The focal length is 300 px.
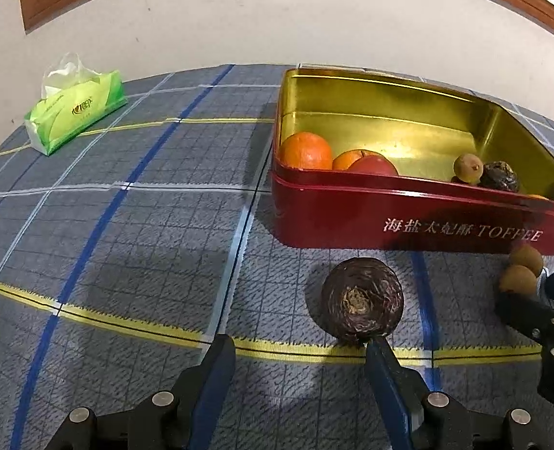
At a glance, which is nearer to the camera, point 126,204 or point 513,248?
point 513,248

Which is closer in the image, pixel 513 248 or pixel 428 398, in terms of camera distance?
pixel 428 398

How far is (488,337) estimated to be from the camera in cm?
12.1

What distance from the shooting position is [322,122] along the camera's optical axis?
275 millimetres

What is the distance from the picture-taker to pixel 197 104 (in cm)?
32.7

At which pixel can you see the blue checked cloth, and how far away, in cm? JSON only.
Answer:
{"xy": [105, 237], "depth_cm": 18.1}

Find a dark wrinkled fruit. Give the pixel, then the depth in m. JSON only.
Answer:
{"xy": [363, 300], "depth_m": 0.117}

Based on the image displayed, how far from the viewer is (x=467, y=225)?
5.74 inches

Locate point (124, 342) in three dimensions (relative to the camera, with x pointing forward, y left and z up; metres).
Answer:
(0.129, 0.079, -0.057)

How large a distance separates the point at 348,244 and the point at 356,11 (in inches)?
21.35

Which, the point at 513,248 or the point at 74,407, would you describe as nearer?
the point at 74,407

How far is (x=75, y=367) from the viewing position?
4.62 inches

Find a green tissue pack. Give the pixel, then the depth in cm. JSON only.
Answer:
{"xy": [76, 114], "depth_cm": 29.4}

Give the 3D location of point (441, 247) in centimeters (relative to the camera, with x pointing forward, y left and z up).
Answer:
(16.1, -10.0, -1.2)

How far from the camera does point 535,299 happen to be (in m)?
0.12

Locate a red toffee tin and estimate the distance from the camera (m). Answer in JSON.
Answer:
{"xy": [433, 222], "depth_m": 0.147}

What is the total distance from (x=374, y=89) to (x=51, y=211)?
0.32m

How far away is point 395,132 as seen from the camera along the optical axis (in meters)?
0.27

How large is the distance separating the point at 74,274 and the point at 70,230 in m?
0.05

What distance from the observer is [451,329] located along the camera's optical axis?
127mm

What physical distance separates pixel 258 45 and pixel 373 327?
59.3cm
